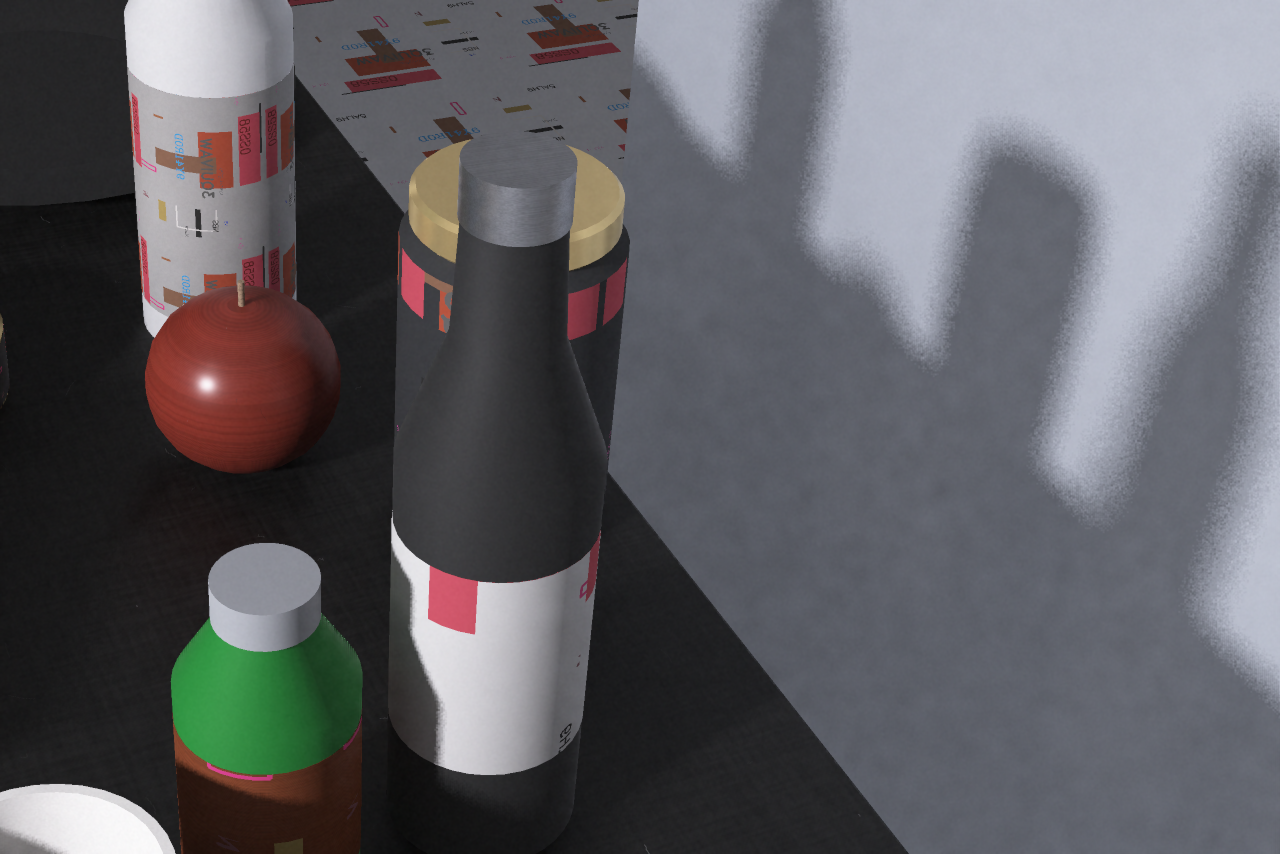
Estimate the camera's range to the bottle at [496, 527]. Measure in cm.
Answer:
55.7 cm
the spot at pixel [140, 224] further than 170 cm from cam
Write 1 for yes and 0 for no.
Answer:
0
How far back from the lens is the spot at pixel [406, 651] (cm)?
Answer:
59.9 cm
Using depth, how far is the bottle at [496, 527] from the spot at pixel [406, 651] (cm)?
Answer:
6.4 cm
